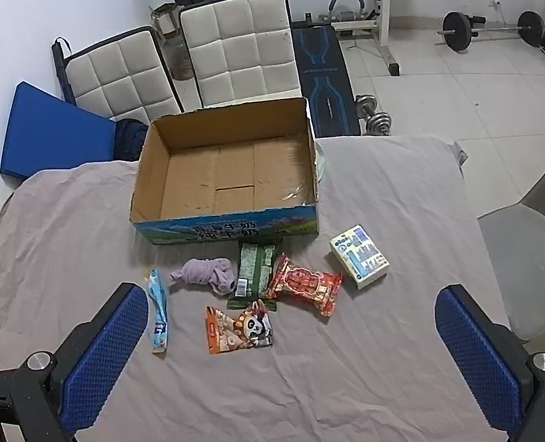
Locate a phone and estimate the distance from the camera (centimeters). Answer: The camera can't see the phone from here.
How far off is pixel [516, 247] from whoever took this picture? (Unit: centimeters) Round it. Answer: 81 cm, roughly.
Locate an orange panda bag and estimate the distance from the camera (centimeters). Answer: [240, 329], 56 cm
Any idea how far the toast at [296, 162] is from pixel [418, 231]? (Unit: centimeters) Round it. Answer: This photo doesn't show any toast.
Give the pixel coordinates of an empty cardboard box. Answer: [158, 165]
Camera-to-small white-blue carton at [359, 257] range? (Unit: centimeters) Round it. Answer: Estimated at 58 cm.
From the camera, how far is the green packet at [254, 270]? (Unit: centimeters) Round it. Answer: Looks like 61 cm.
